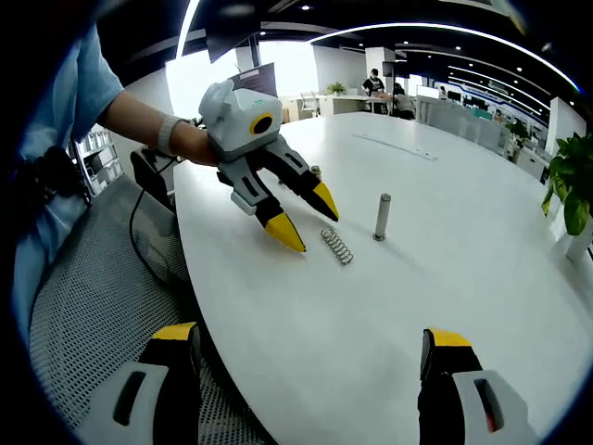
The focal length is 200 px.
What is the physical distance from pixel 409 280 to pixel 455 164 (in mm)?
452

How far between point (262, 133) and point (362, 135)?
530 mm

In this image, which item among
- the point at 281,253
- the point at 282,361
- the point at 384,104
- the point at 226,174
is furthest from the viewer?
the point at 384,104

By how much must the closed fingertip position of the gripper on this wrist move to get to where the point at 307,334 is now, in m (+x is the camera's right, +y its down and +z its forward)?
(-0.002, 0.023, 0.030)

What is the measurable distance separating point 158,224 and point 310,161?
355mm

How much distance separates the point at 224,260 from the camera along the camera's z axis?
23.0cm

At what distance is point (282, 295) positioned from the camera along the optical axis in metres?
0.19

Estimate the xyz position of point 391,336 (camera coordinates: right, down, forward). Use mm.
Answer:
(74, 87, 142)

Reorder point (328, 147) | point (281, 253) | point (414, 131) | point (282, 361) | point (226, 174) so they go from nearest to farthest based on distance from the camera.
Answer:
point (282, 361), point (226, 174), point (281, 253), point (328, 147), point (414, 131)

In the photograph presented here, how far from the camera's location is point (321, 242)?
0.776ft

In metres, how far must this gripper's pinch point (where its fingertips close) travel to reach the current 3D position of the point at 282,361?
0.05

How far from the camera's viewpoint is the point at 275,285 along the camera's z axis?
0.650ft

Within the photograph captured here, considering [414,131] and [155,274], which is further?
[414,131]

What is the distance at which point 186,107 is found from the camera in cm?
297.3

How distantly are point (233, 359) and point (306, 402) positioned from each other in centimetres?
7.3

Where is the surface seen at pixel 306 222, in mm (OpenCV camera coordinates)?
(1, -20, 269)

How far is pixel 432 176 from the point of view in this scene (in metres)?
0.35

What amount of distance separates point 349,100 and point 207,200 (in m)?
4.20

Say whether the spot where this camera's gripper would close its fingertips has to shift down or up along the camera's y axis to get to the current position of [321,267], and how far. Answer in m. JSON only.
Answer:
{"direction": "up", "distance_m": 0.029}

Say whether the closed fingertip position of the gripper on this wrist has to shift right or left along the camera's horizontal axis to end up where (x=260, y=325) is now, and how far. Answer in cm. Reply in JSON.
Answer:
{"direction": "left", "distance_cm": 4.5}

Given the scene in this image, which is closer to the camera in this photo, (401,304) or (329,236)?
(401,304)

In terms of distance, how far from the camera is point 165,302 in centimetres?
17.9

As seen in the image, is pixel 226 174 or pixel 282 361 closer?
pixel 282 361

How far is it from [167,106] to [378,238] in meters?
4.87

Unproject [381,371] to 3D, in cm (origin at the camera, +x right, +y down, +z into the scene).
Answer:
(6.1, 10.8, 12.2)

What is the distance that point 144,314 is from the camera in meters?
0.14

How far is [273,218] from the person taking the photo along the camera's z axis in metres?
0.21
